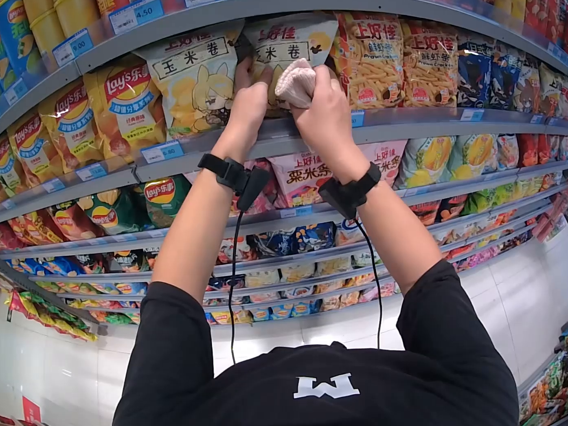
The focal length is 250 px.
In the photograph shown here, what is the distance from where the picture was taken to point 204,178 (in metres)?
0.314

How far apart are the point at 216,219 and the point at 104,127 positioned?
0.910ft

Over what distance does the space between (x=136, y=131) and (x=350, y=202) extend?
373 millimetres

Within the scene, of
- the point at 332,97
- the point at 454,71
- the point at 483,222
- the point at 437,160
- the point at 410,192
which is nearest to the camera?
the point at 332,97

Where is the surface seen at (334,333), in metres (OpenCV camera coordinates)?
(0.308, 0.727, 1.370)

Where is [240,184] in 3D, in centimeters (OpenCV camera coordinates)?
(-6.2, -4.0, 34.8)

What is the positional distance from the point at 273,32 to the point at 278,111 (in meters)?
0.139

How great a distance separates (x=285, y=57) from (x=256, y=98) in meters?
0.089

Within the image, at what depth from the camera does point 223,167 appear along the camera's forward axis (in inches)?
12.58

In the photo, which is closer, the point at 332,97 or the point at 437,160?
the point at 332,97

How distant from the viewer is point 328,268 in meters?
0.960

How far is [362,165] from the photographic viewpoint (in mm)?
322

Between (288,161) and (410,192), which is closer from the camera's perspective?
(288,161)

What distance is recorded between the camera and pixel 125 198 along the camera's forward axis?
1.790 ft

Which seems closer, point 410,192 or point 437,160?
point 437,160

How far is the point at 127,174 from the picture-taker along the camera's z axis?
415mm

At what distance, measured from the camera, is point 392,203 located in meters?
0.323

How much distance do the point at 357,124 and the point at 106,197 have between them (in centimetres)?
57.5

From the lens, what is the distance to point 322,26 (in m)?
0.282

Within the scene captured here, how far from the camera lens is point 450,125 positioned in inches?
17.84

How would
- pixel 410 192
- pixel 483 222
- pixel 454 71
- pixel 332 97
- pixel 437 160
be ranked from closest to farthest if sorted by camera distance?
pixel 332 97 → pixel 454 71 → pixel 437 160 → pixel 410 192 → pixel 483 222

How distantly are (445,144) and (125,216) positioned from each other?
83.0 cm

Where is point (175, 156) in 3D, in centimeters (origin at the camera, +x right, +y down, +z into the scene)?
(-19.8, -10.3, 41.9)
